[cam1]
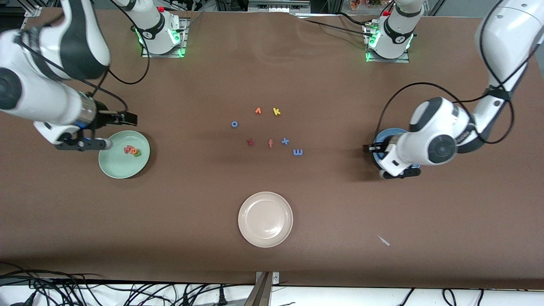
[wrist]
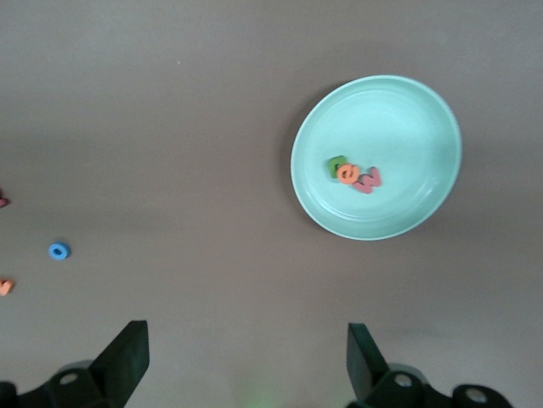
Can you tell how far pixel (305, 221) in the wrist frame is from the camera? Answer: 453 mm.
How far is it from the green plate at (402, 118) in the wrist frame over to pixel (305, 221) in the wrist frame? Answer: 174 mm.
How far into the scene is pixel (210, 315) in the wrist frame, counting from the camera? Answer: 511 mm.
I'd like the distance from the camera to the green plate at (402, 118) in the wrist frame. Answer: 395 mm.
